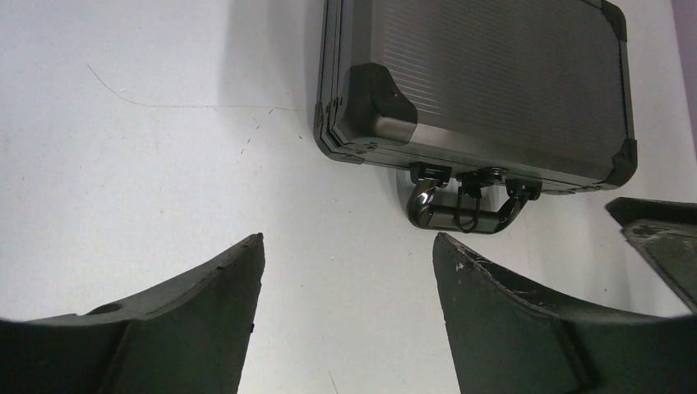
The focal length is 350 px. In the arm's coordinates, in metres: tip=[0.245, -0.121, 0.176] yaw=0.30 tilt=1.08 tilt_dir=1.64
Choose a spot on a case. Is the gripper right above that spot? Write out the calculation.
Case: pixel (473, 93)
Where the gripper would land: (271, 248)
Error right in the image ≈ 0.139 m
Error up in the image ≈ 0.124 m
Image right, in the arm's axes = (cos(yaw), sin(yaw)) = (cos(0.30), sin(0.30)) = (0.955, 0.296)
Image up, in the arm's axes = (-sin(yaw), cos(yaw)) = (-0.296, 0.955)
Move = error right · image right + error up · image up = 0.139 · (0.955, 0.296) + 0.124 · (-0.296, 0.955) = (0.096, 0.160) m
Target = tip + move = (0.245, -0.121) + (0.096, 0.160) = (0.341, 0.039) m
Distance to move = √(0.096² + 0.160²) = 0.187 m
Lined up (within 0.02 m)? 0.187 ≥ 0.02, so no
